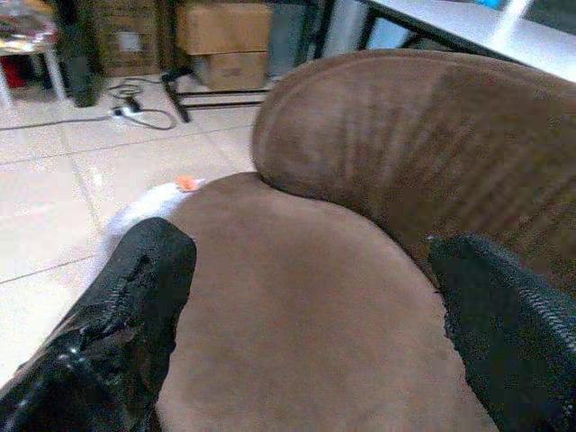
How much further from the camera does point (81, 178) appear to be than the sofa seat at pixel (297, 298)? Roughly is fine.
0.71 m
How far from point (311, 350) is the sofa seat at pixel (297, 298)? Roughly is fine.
0.08 m
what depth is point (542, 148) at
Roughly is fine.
0.56 m
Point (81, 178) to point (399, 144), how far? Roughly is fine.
1.09 m
